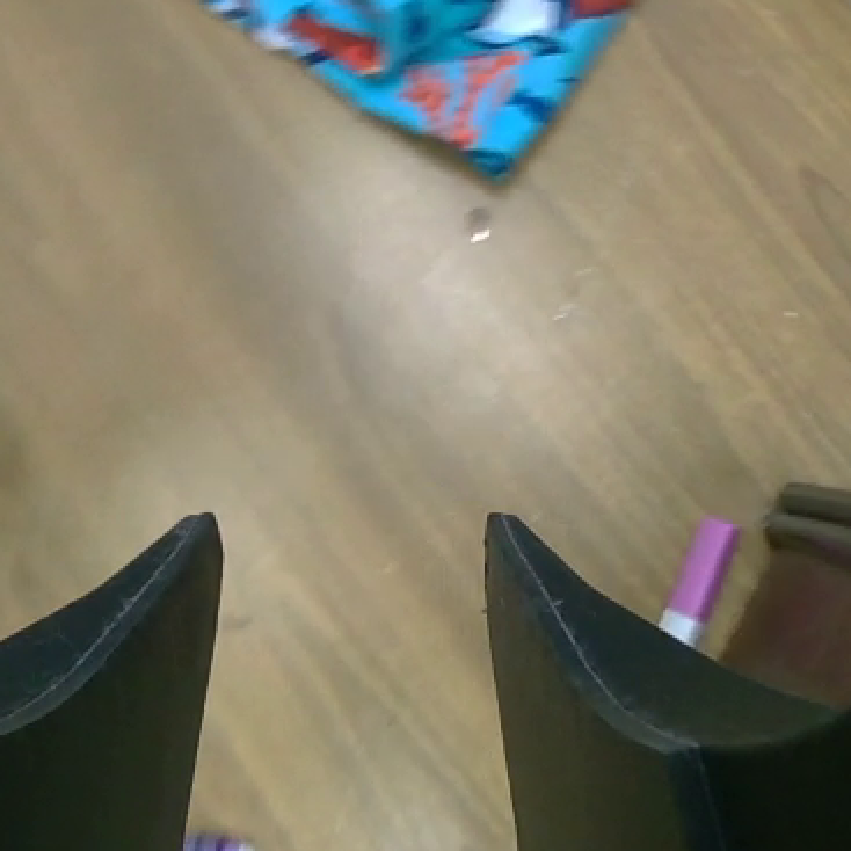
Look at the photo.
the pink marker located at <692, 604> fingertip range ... 16 cm
